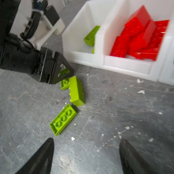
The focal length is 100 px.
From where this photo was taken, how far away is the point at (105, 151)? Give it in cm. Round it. 17 cm
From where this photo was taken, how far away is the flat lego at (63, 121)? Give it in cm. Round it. 22 cm
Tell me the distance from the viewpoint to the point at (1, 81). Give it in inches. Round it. 18 in
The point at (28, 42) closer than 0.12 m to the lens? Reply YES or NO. NO
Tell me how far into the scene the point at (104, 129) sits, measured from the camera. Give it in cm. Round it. 19 cm
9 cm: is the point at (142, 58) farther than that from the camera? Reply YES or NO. YES
